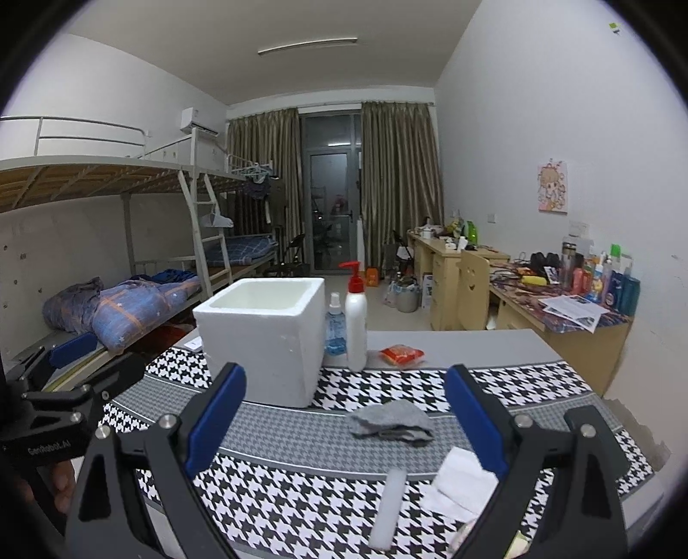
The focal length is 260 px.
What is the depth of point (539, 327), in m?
0.641
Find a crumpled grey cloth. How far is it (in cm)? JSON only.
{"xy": [389, 423], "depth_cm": 30.5}
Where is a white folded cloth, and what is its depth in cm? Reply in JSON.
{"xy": [460, 481], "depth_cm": 21.6}
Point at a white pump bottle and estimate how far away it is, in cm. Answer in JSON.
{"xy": [356, 318], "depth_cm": 44.6}
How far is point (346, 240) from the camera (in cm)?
411.6
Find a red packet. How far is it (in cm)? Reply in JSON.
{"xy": [402, 354], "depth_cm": 48.4}
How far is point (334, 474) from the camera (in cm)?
26.2
